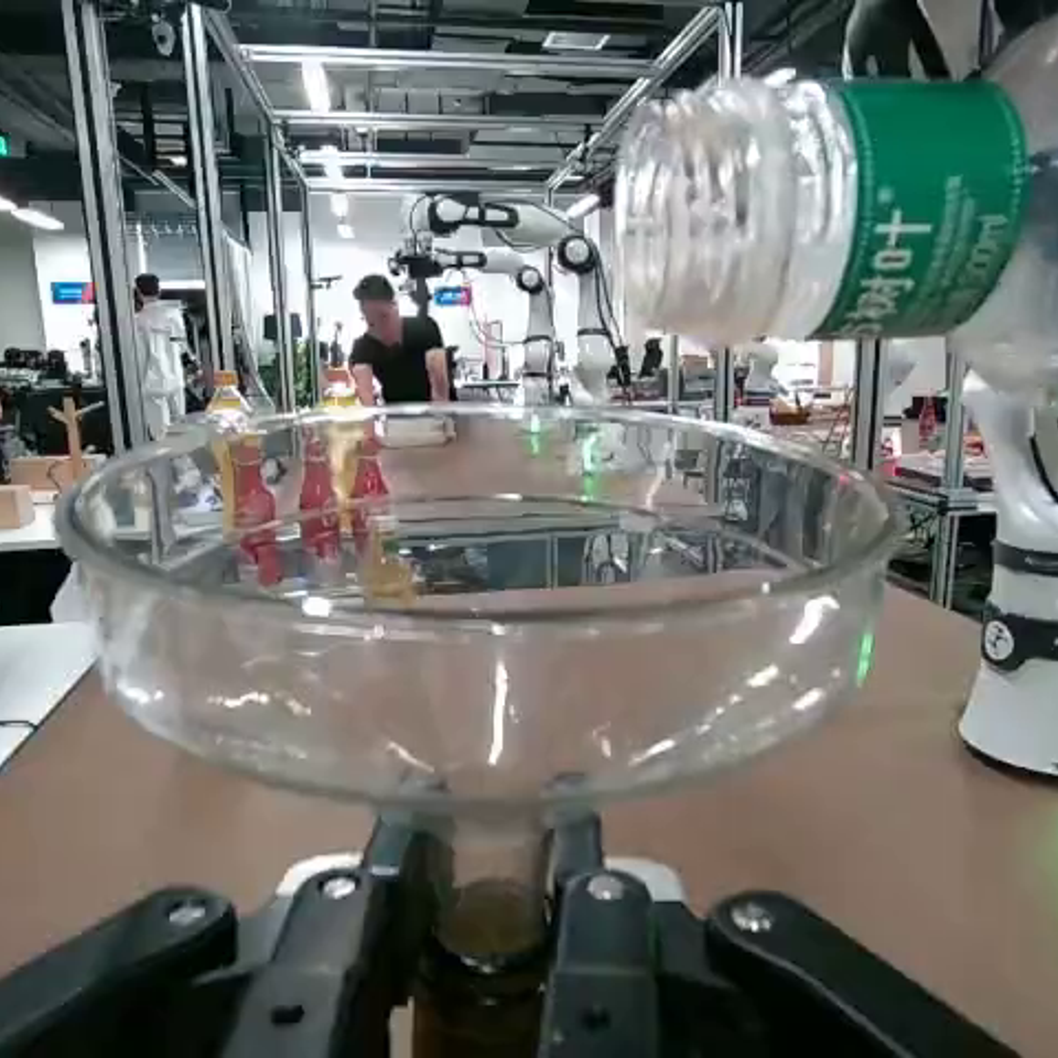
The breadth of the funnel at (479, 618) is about 0.103 m.
